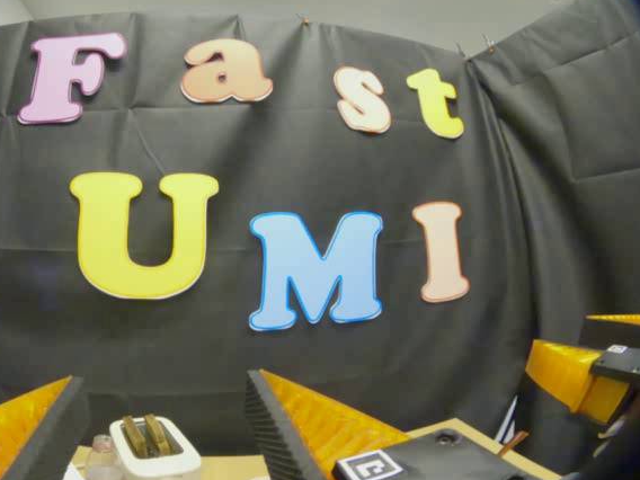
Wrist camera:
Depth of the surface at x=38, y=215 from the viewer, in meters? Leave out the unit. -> 0.649
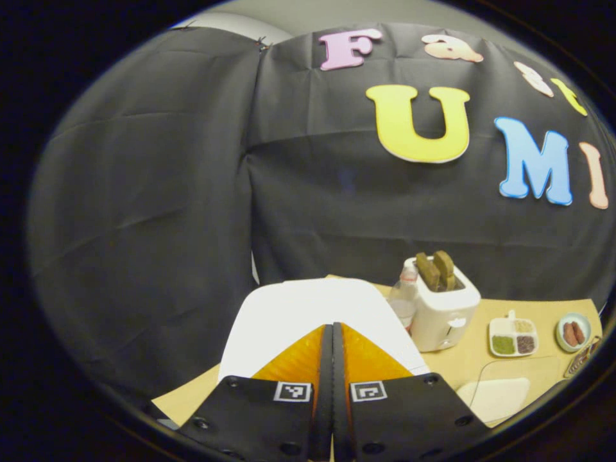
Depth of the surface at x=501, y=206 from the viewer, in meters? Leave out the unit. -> 0.419
